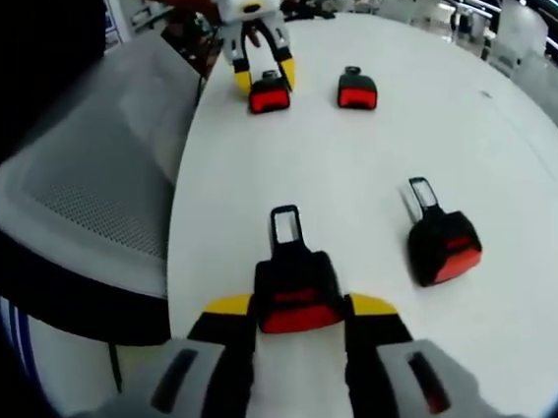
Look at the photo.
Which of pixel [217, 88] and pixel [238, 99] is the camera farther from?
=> pixel [217, 88]
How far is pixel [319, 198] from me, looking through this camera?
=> 16.8 cm
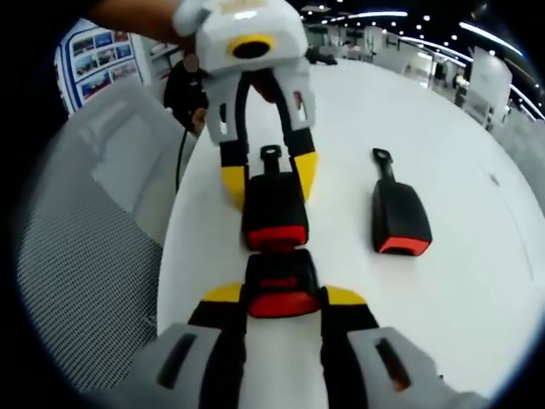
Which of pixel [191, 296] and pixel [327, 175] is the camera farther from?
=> pixel [327, 175]
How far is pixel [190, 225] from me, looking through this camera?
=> 17.5 cm
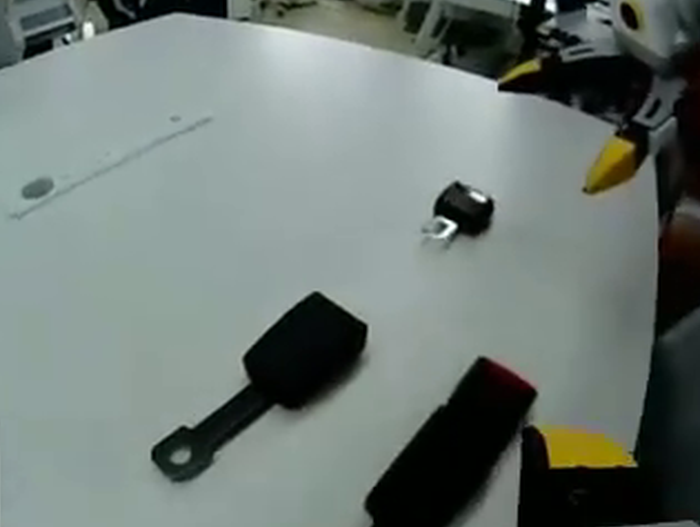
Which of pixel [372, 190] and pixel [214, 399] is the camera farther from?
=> pixel [372, 190]
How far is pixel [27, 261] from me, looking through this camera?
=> 35.3 cm
